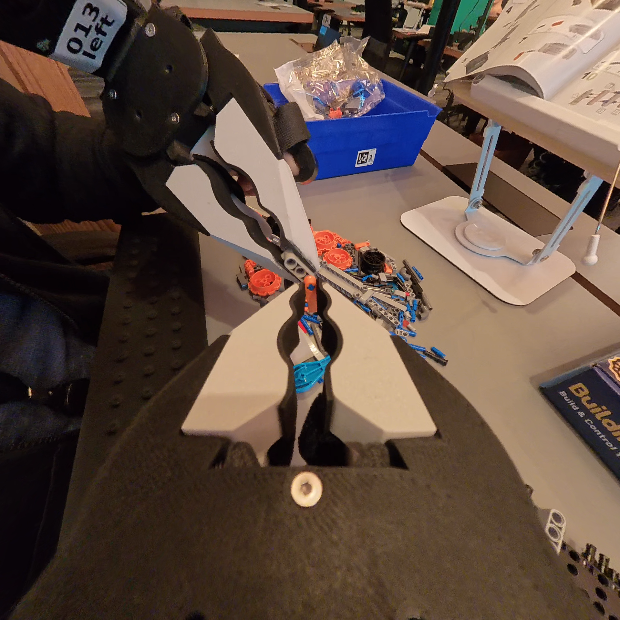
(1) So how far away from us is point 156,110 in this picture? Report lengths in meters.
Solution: 0.146
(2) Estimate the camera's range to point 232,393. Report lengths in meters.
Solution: 0.072
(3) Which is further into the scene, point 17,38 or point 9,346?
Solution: point 9,346
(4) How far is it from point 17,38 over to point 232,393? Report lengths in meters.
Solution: 0.167
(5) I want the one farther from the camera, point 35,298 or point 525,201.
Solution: point 525,201
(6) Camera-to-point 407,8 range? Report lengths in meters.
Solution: 3.511
